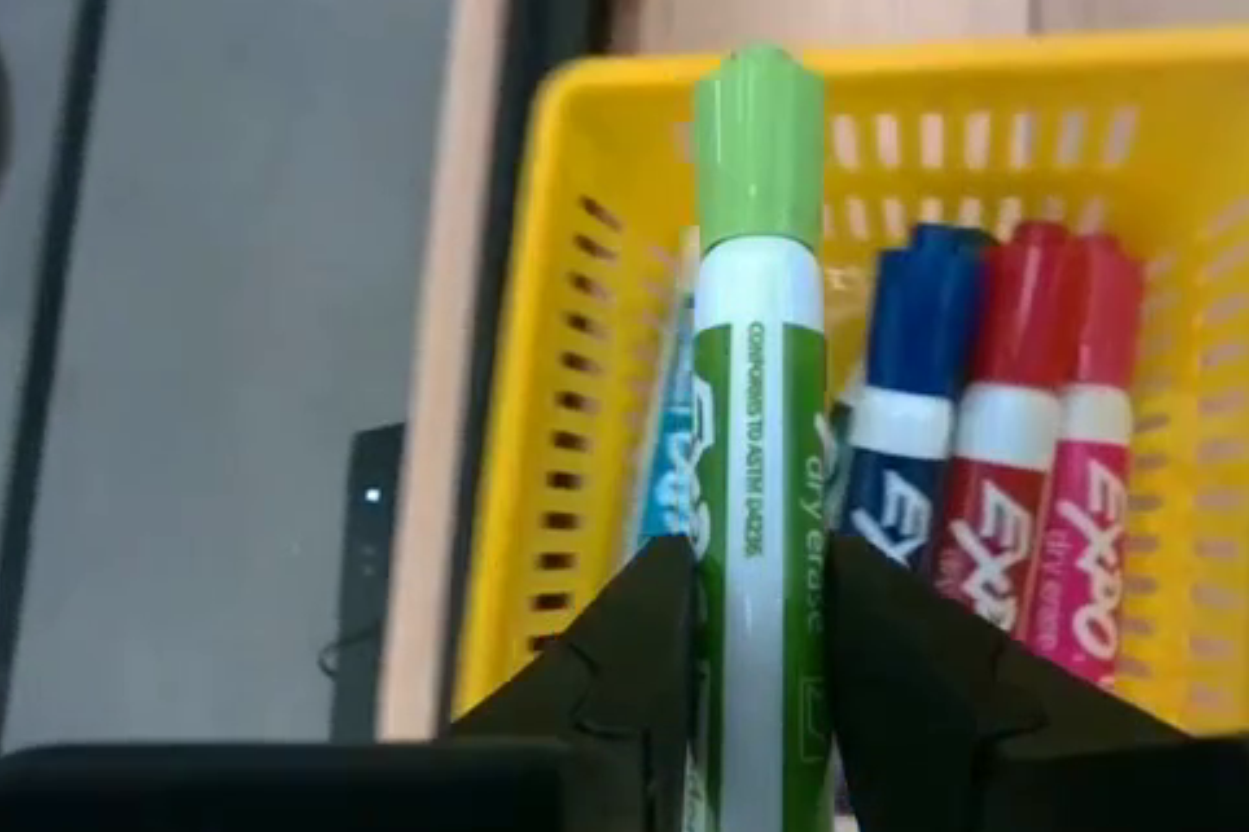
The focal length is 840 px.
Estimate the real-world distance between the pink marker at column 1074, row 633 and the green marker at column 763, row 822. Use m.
It comes to 0.072 m.
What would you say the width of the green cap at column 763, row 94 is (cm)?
Around 1.7 cm across.
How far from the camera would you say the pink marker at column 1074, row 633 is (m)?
That's 0.131 m.
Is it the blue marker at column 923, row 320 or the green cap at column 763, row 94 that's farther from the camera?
The blue marker, it's more distant.
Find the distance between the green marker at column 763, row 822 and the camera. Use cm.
8.4 cm.
